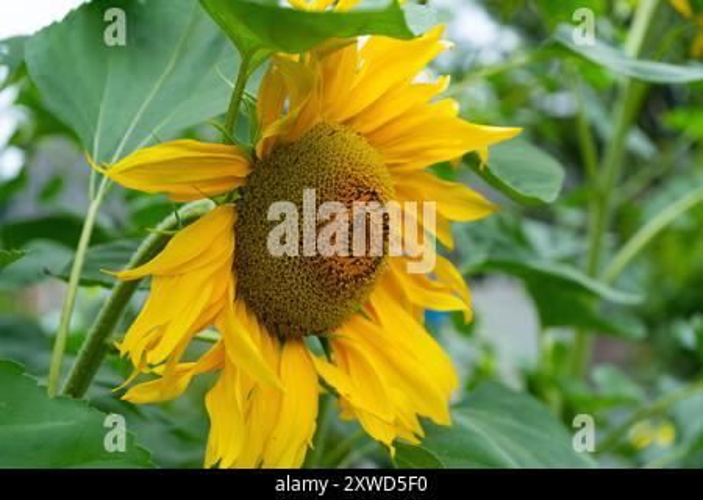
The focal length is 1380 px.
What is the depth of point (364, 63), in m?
0.719
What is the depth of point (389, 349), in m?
0.755
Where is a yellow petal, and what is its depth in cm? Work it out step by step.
Position in the image: (181, 169)
Endpoints: (96, 169), (250, 167)
Apparent span = √((250 - 96)² + (169 - 167)²) = 154 px
Physical span ≈ 7.6 cm
Depth = focal length × physical span / apparent span = 1380 × 7.6 / 154 = 68.1 cm
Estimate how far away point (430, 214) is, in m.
0.785
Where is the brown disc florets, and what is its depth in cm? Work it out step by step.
Position in the image: (314, 274)
Endpoints: (286, 335), (336, 125)
Apparent span = √((336 - 286)² + (335 - 125)²) = 216 px
Physical span ≈ 11.3 cm
Depth = focal length × physical span / apparent span = 1380 × 11.3 / 216 = 72.2 cm
